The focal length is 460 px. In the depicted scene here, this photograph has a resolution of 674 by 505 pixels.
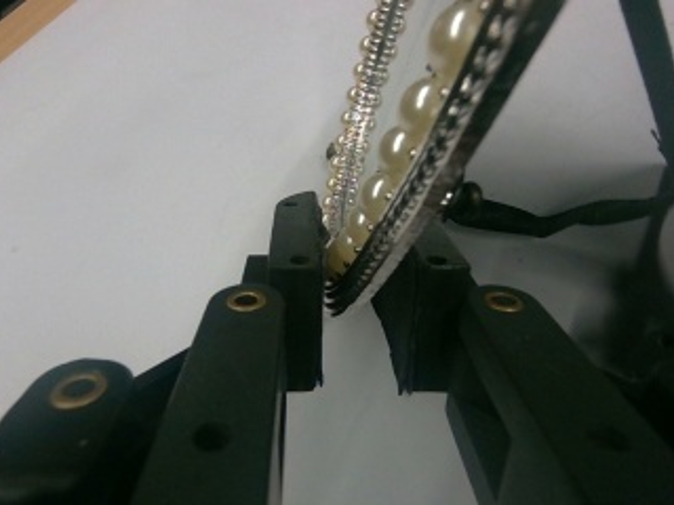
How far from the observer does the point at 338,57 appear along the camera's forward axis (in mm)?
218

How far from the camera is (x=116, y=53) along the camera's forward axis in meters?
0.252

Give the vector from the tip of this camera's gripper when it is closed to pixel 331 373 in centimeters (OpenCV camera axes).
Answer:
(-0.7, 3.0, 2.4)

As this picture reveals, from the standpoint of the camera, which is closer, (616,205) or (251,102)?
(616,205)

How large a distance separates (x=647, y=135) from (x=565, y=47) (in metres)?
0.057

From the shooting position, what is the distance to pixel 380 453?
12.3 cm

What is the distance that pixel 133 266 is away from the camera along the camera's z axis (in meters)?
0.168

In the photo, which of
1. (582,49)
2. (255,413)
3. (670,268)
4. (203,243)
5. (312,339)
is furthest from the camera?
(582,49)

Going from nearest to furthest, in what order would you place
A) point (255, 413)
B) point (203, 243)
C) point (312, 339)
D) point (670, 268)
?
point (255, 413)
point (312, 339)
point (670, 268)
point (203, 243)

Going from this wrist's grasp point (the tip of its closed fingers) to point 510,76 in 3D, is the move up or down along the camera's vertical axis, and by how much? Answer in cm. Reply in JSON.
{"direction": "up", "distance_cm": 2.7}

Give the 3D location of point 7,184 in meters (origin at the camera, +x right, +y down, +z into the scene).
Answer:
(-0.155, -0.032, 0.205)

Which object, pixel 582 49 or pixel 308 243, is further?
pixel 582 49

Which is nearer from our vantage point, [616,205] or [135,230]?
[616,205]

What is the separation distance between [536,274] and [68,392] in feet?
0.426

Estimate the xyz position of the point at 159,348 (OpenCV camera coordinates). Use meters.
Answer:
(-0.059, 0.032, 0.149)

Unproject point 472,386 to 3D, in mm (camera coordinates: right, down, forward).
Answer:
(23, 22, 78)

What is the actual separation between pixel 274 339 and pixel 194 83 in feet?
0.643

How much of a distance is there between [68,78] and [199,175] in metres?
0.126

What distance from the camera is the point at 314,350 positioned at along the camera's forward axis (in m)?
0.086

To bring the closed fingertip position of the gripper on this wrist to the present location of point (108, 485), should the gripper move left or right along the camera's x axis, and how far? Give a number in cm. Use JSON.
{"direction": "left", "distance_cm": 3.2}

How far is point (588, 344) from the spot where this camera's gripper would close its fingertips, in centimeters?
7.1

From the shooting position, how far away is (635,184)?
156 millimetres

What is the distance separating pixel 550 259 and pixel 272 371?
114 mm

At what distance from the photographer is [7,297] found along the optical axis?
169 millimetres

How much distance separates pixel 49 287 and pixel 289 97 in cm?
12.8

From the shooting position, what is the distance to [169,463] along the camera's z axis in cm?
4.7

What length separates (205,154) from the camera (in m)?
0.195
